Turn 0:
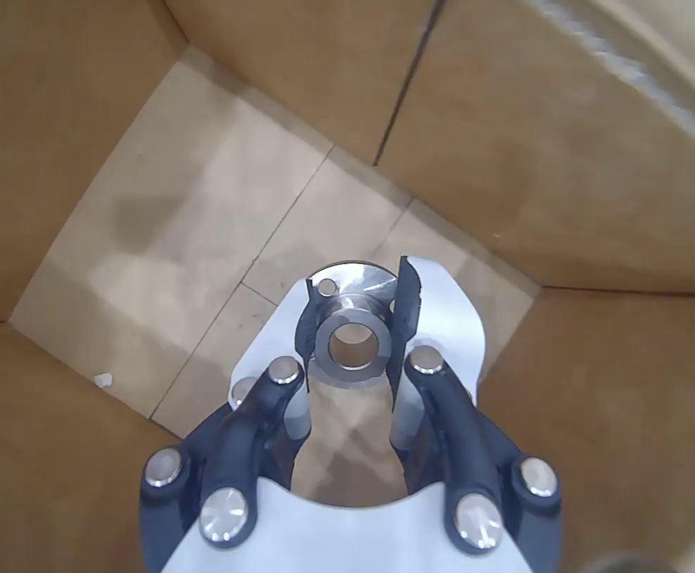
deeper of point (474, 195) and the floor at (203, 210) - The floor at (203, 210)
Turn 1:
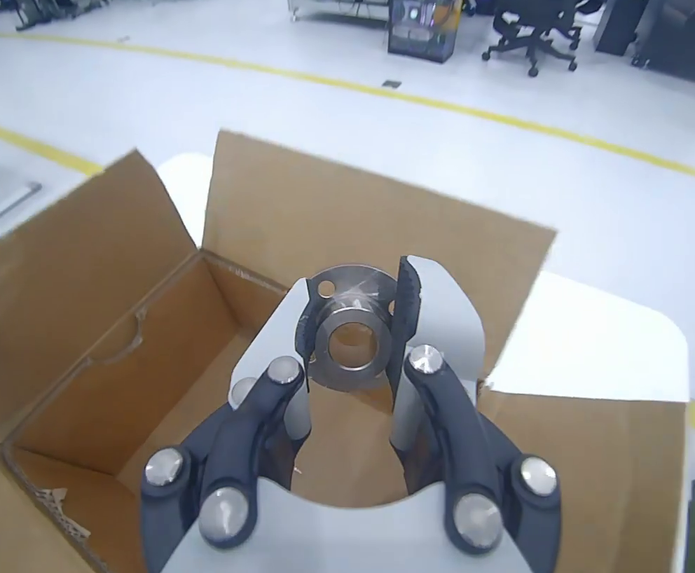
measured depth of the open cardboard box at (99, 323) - 293 millimeters
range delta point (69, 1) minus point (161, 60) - 821 millimeters
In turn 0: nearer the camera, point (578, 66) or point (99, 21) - Point (578, 66)
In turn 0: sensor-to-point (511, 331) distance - 227 millimeters
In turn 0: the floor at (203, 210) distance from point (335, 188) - 86 millimeters
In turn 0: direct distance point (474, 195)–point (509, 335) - 111 millimeters
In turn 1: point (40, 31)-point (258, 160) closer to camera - Point (258, 160)
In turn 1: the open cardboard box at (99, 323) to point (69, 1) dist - 5286 millimeters
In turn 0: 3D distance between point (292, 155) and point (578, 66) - 175 millimeters
